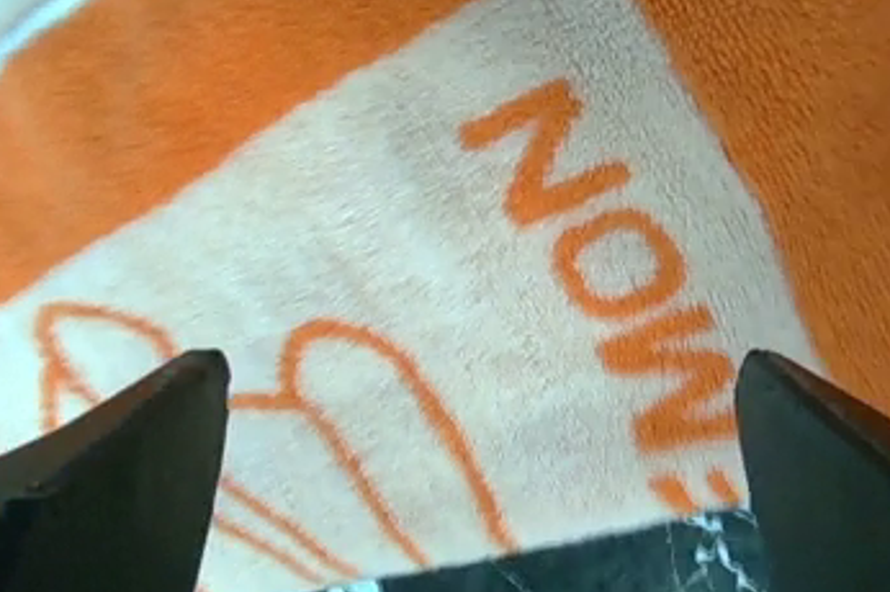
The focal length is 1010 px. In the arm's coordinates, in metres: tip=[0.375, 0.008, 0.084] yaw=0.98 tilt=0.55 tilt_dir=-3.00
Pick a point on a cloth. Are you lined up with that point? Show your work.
Cloth: pixel (559, 21)
Where the gripper would land: (594, 220)
Error right in the image ≈ -0.007 m
Error up in the image ≈ 0.039 m
Image right, in the arm's axes = (cos(yaw), sin(yaw)) = (cos(0.98), sin(0.98)) = (0.557, 0.830)
Image up, in the arm's axes = (-sin(yaw), cos(yaw)) = (-0.830, 0.557)
Move = error right * image right + error up * image up = -0.007 * (0.557, 0.830) + 0.039 * (-0.830, 0.557) = (-0.036, 0.016) m
New position = tip + move = (0.375, 0.008) + (-0.036, 0.016) = (0.339, 0.024) m
Distance to move = sqrt((-0.036)^2 + 0.016^2) = 0.039 m
Lined up (within 0.02 m)? 0.039 >= 0.02, so no
